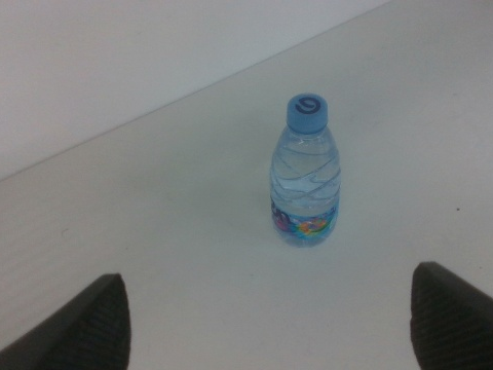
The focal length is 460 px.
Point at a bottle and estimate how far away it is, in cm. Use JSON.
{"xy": [305, 169], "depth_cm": 37.8}
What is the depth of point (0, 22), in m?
0.449
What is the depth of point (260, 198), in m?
0.512
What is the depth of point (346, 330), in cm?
40.4
